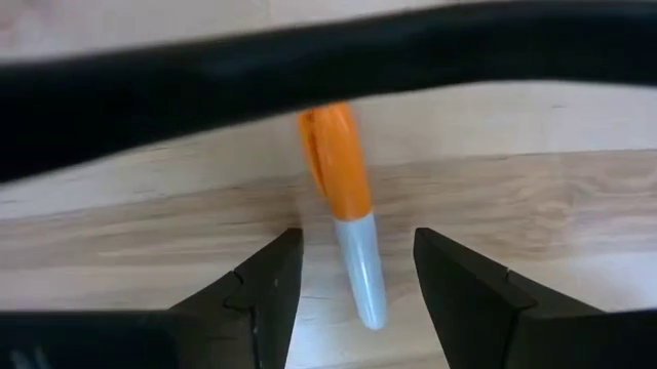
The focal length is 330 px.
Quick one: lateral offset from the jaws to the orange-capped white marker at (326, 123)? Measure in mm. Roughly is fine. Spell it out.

left eleven millimetres

